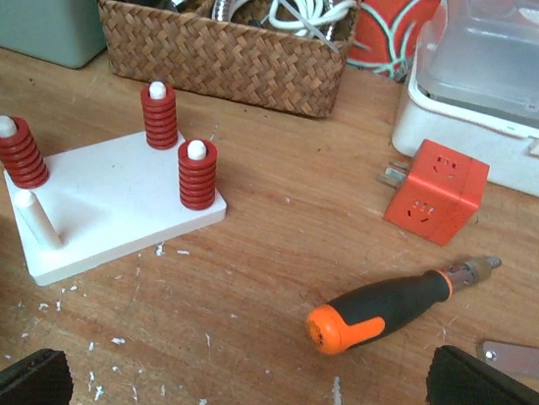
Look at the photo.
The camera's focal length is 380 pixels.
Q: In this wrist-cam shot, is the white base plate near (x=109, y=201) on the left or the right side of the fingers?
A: Going by the photo, left.
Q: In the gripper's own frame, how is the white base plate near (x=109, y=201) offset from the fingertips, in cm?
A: Measured from the fingertips in the gripper's own frame, the white base plate near (x=109, y=201) lies 11.9cm left, 4.6cm down and 22.4cm forward.
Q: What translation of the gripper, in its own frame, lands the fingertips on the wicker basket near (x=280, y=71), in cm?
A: Move the gripper 2.8cm right, 4.6cm up and 34.3cm forward.
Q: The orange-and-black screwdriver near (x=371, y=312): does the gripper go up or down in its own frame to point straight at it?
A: In the gripper's frame, the vertical direction toward the orange-and-black screwdriver near (x=371, y=312) is down.
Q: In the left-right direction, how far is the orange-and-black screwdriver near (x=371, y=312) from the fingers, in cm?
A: Maybe 8.1cm right.
